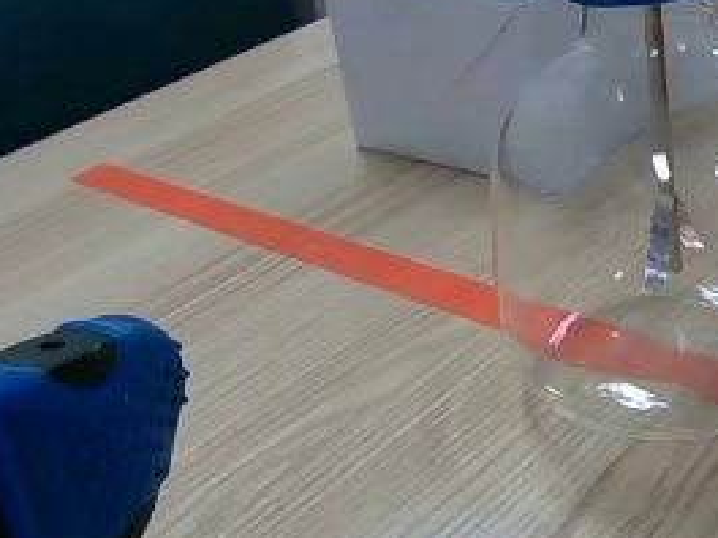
What depth would a depth sensor at the camera report for the surface at (145, 196)? Reply in plain English. The surface at (145, 196) is at a depth of 49.3 cm.
What depth would a depth sensor at the camera report for the surface at (395, 433)? Reply in plain English. The surface at (395, 433) is at a depth of 30.3 cm.
What depth would a depth sensor at the camera report for the surface at (586, 72)? Reply in plain English. The surface at (586, 72) is at a depth of 24.7 cm.
What depth would a depth sensor at the camera report for the surface at (164, 36)? Reply in plain English. The surface at (164, 36) is at a depth of 65.3 cm.
